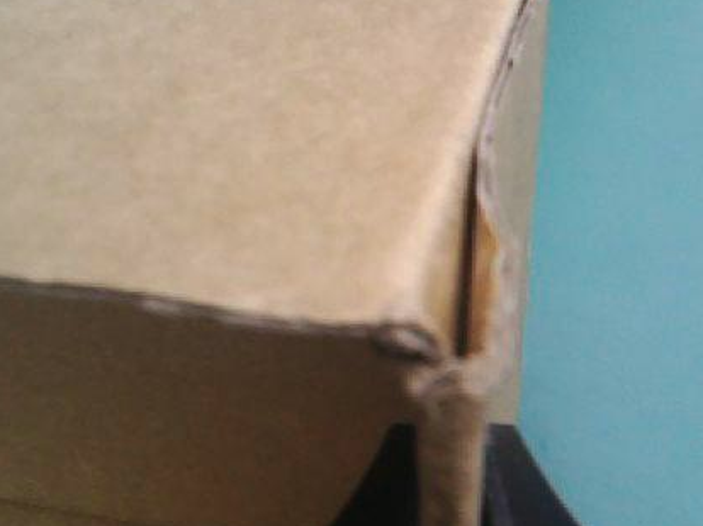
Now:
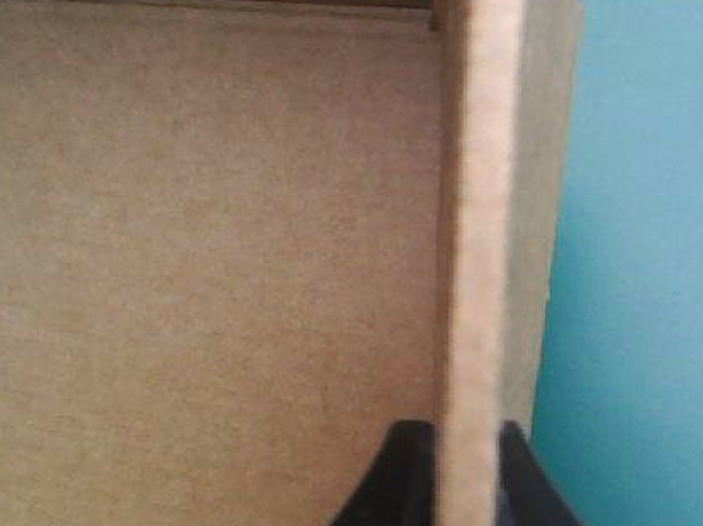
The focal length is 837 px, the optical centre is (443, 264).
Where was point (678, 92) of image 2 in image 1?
[652, 112]
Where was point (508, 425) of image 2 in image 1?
on the gripper
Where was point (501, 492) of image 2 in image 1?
on the gripper
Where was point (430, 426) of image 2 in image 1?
on the gripper
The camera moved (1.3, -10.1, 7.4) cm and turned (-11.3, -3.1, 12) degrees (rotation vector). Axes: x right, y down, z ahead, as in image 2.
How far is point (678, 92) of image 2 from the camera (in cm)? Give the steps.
Match in image 1: (652, 112)
Lens distortion: small
Without the rotation = (652, 112) rotated by (11.3, 3.1, -12) degrees = (658, -119)
Shift in y = -119 - 92 = -211 px
Pixels from centre = -119 - 264 = -383 px
Depth = (focal length × move down - pixels from centre × move ahead) / shift = (837 × (-10.1) - (-383) × 7.4) / (-211) = (-8453.7 - (-2834.2)) / (-211) = -5619.5 / (-211) = 26.6 cm
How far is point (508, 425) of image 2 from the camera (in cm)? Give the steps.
Match in image 1: it moves with the camera, so can't triangulate
Estimated depth ≈ 11.7 cm
